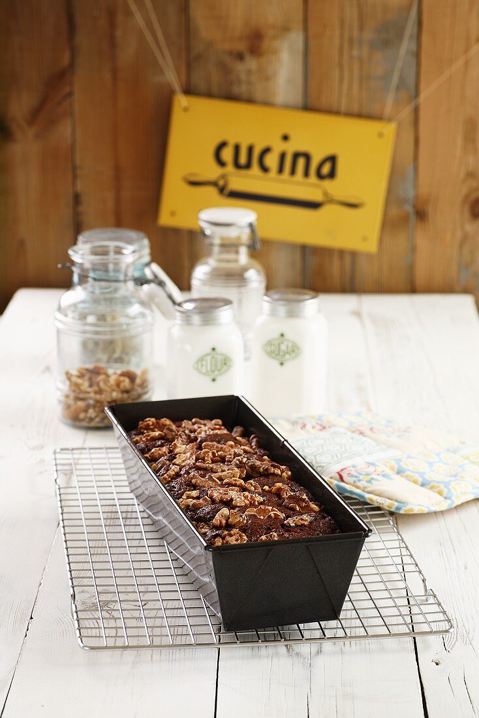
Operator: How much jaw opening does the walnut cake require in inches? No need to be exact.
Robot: 3 inches
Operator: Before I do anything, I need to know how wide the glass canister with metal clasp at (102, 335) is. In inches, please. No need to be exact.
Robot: 4 inches
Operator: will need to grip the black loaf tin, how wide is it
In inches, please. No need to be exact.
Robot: 5 inches
